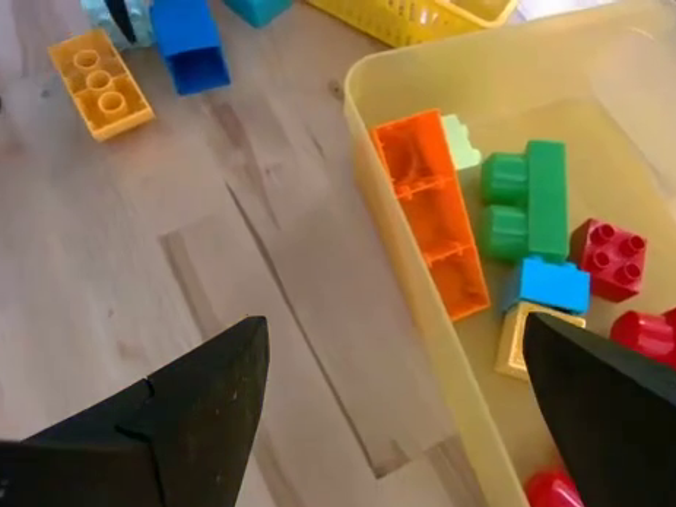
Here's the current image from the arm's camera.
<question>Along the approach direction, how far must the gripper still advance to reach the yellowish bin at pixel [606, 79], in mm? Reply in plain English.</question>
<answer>For the fingertips to be even with the yellowish bin at pixel [606, 79], the arm must advance 213 mm.</answer>
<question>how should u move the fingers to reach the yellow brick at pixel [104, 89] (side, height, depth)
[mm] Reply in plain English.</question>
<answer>Along the gripper's own axes, the yellow brick at pixel [104, 89] is offset from the fingertips by 147 mm to the left, 53 mm up and 167 mm forward.</answer>
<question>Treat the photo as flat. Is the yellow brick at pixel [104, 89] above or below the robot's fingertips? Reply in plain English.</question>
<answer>In the photo, the yellow brick at pixel [104, 89] is above the robot's fingertips.</answer>
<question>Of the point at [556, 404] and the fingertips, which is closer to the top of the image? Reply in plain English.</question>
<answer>The fingertips are nearer the top of the image than the point at [556, 404].</answer>
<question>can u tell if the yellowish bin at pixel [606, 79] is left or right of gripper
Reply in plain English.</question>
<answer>To bring the tool in line with the yellowish bin at pixel [606, 79], nudge it right.</answer>
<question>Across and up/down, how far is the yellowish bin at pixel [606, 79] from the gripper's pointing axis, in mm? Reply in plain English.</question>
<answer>The sideways and vertical offset from the gripper's axis to the yellowish bin at pixel [606, 79] is 137 mm to the right and 59 mm up.</answer>
